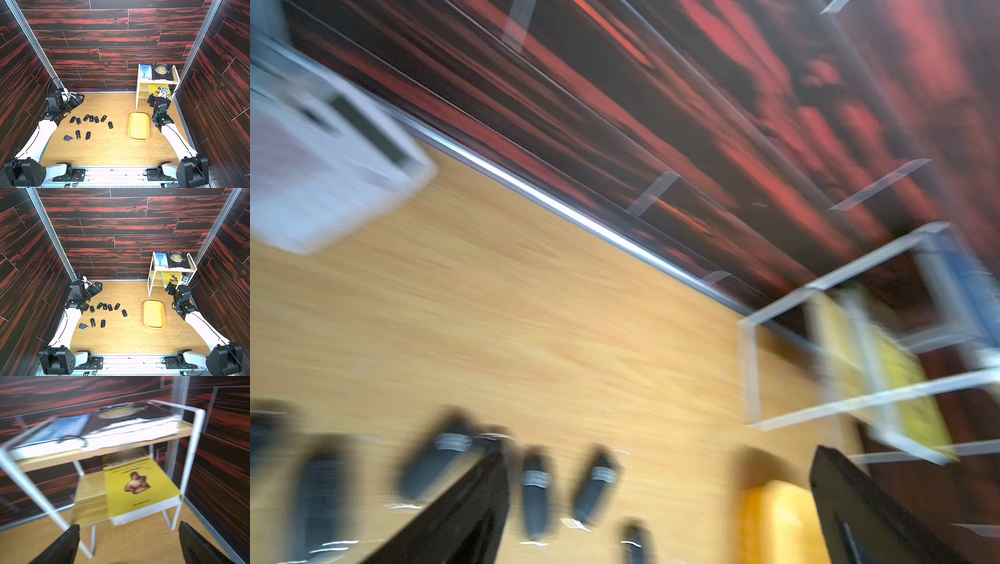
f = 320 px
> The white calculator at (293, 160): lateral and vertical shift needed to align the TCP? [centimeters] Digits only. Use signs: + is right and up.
(-33.4, 5.2)
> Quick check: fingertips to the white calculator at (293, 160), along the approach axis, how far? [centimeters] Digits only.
24.5
